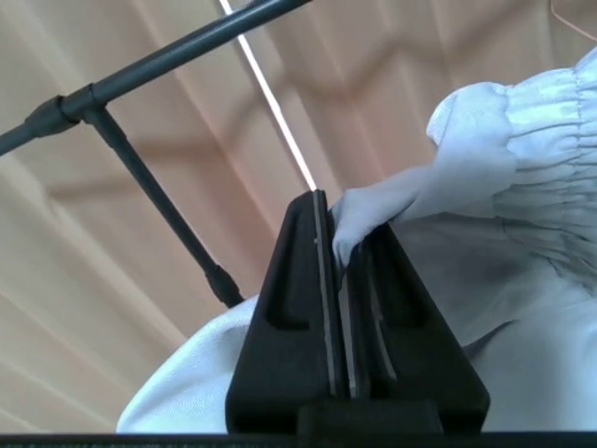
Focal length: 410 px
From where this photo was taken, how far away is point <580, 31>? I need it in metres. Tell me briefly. 0.595 m or so.
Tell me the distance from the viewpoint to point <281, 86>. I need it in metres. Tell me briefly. I'd estimate 0.590 m.
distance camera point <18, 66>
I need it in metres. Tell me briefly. Roughly 0.564 m.
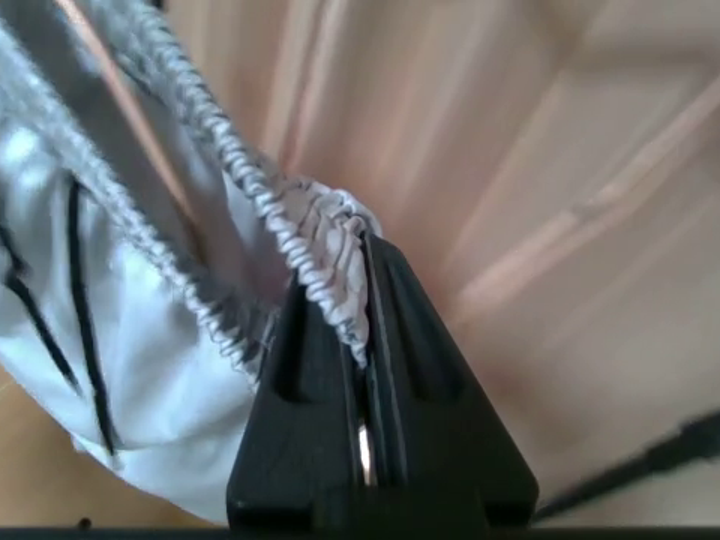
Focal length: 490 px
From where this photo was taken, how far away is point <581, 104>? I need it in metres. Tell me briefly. 0.536 m or so.
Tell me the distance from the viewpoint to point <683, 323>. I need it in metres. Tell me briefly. I'd estimate 0.652 m.
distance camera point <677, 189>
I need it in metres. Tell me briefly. Roughly 0.554 m.
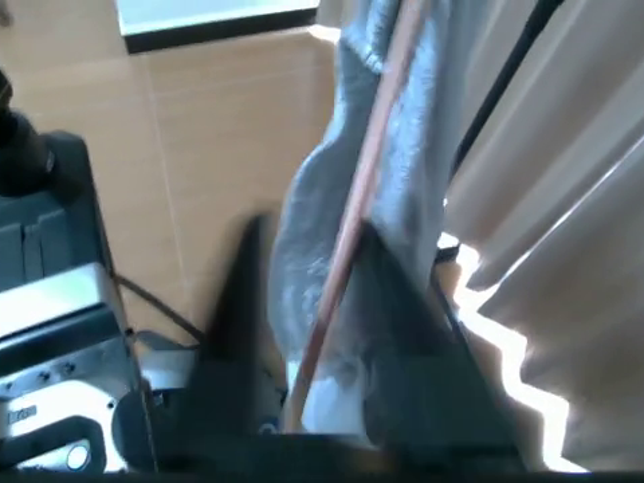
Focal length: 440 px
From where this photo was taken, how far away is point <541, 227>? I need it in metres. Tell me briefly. 0.965 m or so.
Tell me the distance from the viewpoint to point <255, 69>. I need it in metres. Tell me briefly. I'd estimate 1.625 m.
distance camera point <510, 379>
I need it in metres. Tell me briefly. Roughly 1.127 m.
